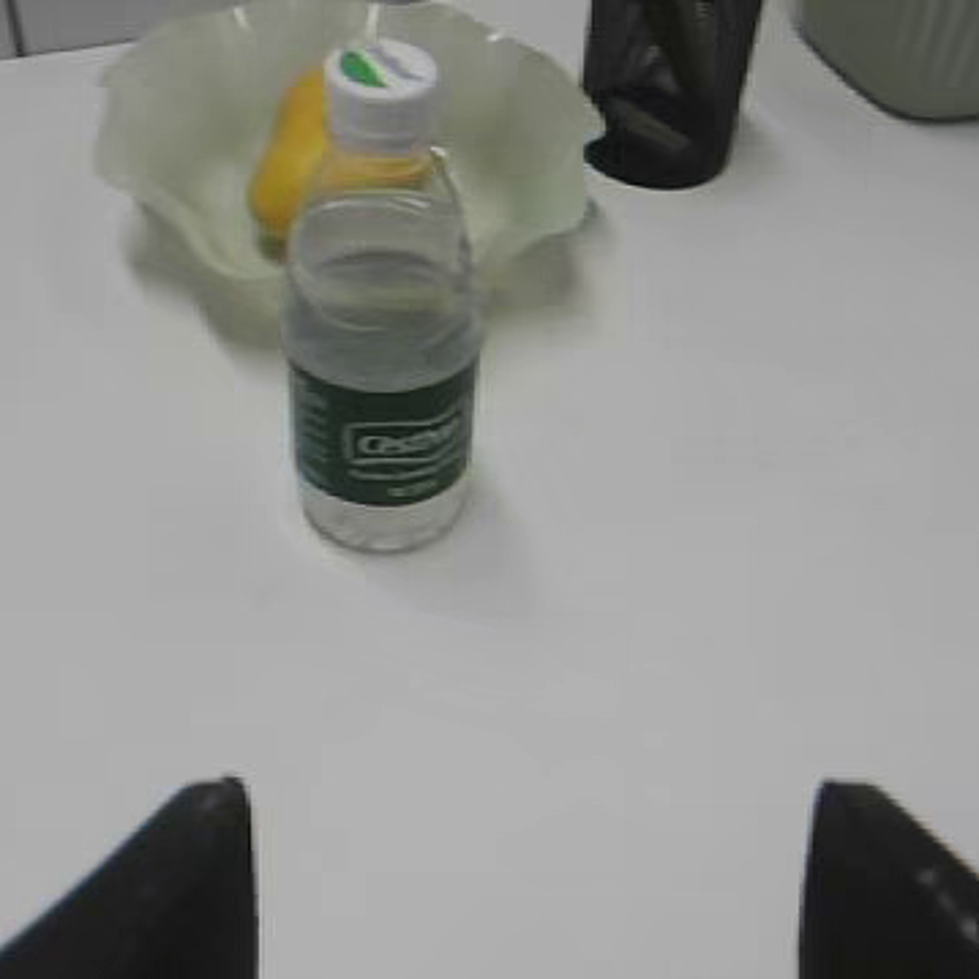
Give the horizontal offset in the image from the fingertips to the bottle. left by 1.5 in
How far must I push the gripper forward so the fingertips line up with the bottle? 11.4 in
